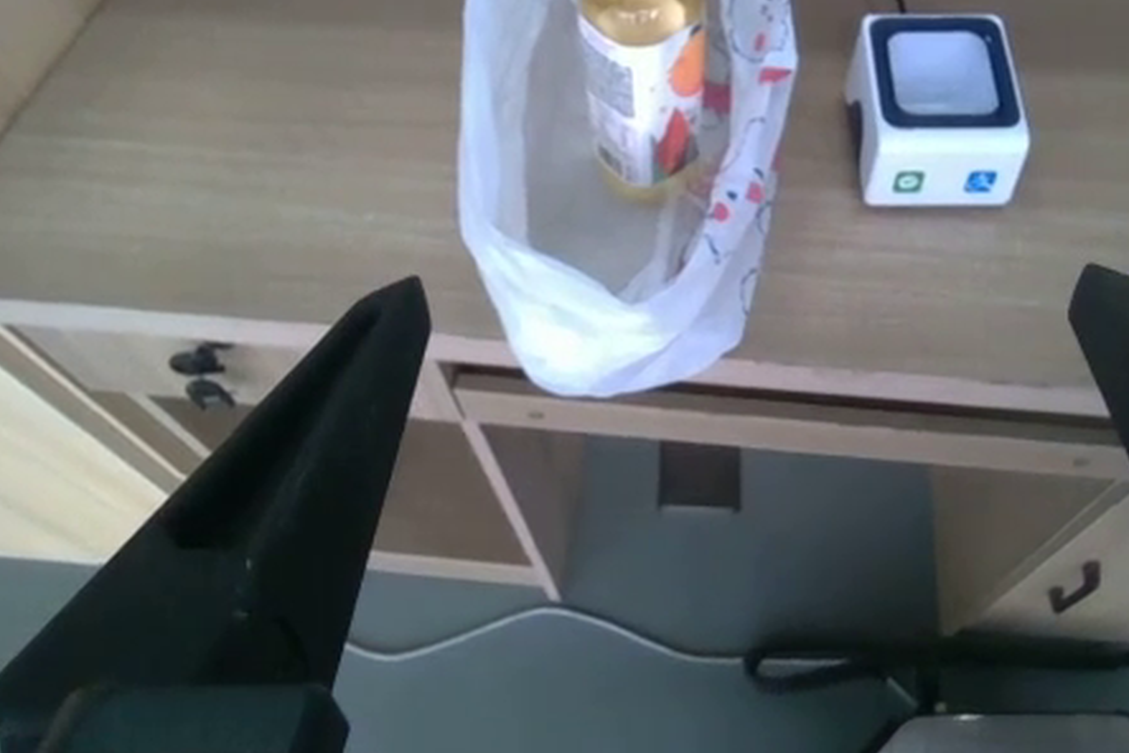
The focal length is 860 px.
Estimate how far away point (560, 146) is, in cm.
55.0
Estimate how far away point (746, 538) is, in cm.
113.2
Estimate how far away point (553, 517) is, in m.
0.983
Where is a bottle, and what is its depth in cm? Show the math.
Location: (644, 41)
Edges: (583, 45), (705, 45)
Span in pixels = 705 − 583 = 122 px
Physical span ≈ 6.5 cm
Distance from the camera = focal length × physical span / span in pixels = 860 × 6.5 / 122 = 45.8 cm
